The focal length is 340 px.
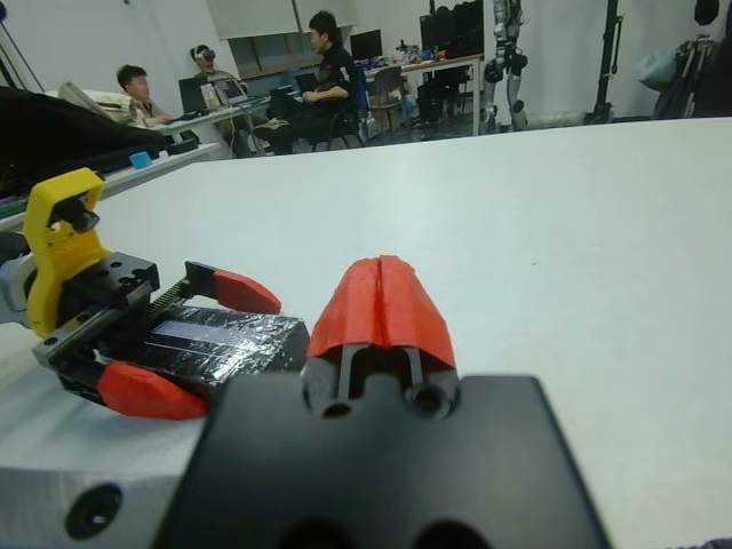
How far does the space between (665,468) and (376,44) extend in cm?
424.1

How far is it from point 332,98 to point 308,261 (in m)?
2.683

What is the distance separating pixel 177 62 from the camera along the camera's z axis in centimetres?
296.4

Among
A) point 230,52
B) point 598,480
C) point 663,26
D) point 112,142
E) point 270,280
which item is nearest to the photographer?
point 598,480

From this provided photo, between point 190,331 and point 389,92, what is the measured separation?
3.382 metres

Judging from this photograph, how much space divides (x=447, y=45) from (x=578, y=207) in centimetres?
307.6

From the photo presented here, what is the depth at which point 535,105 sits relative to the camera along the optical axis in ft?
9.149

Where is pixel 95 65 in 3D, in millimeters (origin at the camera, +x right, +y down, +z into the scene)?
(-2092, -1713, 2462)

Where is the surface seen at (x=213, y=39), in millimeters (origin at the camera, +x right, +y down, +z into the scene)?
(-1539, -2413, 3168)

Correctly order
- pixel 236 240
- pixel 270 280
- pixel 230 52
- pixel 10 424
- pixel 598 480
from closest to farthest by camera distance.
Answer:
pixel 598 480 → pixel 10 424 → pixel 270 280 → pixel 236 240 → pixel 230 52

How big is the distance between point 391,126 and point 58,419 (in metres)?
3.663

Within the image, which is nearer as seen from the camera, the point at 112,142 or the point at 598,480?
the point at 598,480

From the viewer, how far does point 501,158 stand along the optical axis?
20.44 inches

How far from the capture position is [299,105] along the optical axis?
259.4 cm

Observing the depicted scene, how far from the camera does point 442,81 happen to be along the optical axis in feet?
10.010

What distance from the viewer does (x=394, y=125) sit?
11.202ft

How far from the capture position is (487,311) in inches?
8.55

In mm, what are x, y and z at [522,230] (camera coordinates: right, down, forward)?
(131, -59, 308)

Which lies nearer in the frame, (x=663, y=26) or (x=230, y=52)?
(x=663, y=26)

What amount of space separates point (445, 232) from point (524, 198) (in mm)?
113

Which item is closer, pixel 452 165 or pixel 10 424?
pixel 10 424

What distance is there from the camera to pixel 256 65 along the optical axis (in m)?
3.573

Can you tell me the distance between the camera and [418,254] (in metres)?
0.302
